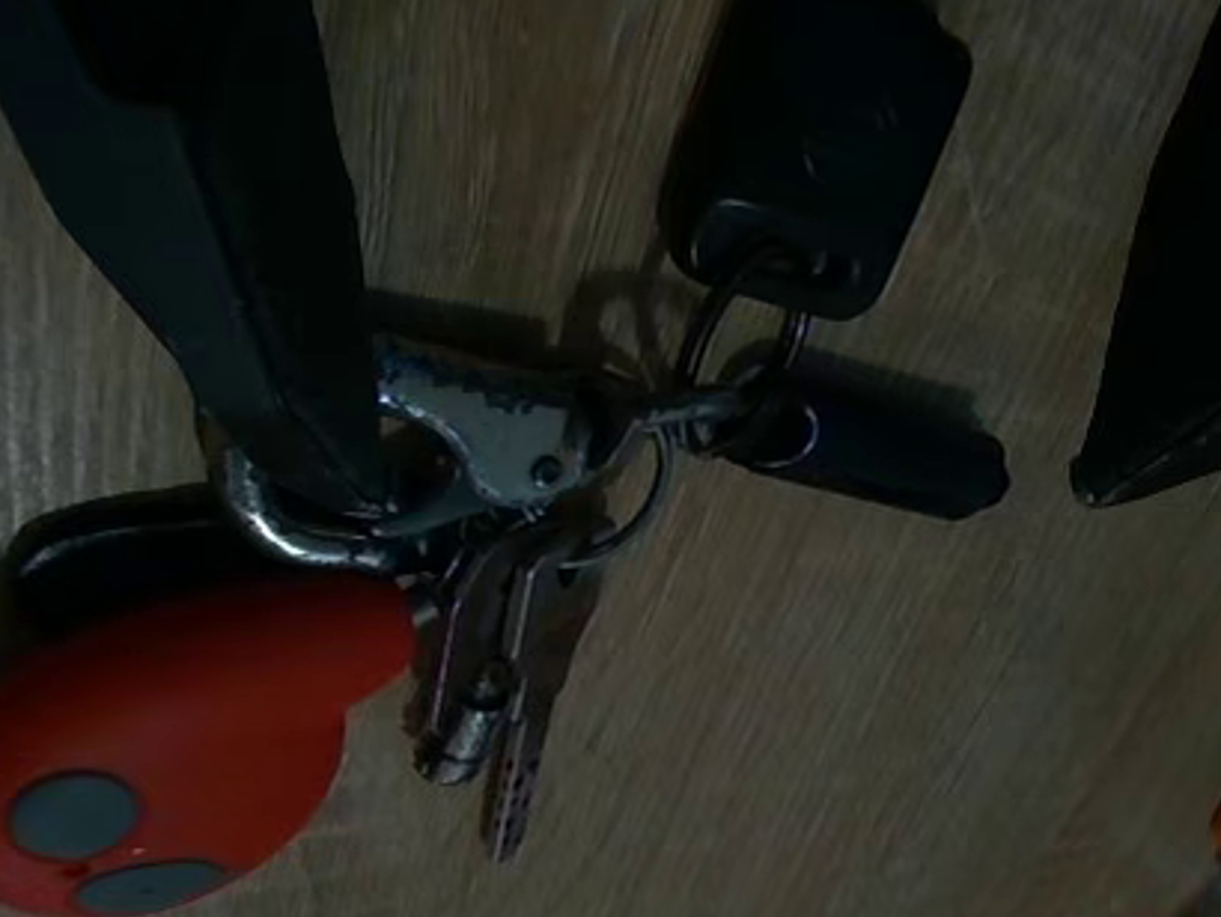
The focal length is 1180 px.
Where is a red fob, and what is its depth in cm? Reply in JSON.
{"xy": [147, 754], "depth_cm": 11.5}
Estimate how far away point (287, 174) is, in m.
0.08
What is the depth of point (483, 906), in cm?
18.4
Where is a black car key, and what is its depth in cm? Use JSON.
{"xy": [835, 78], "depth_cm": 11.9}
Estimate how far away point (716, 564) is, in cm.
16.5
